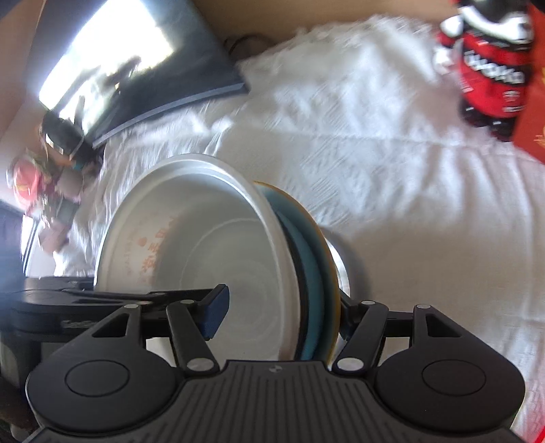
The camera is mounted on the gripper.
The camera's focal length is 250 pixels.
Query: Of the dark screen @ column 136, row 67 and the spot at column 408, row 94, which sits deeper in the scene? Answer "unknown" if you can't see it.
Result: The dark screen @ column 136, row 67.
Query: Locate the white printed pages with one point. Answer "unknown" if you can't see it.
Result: unknown
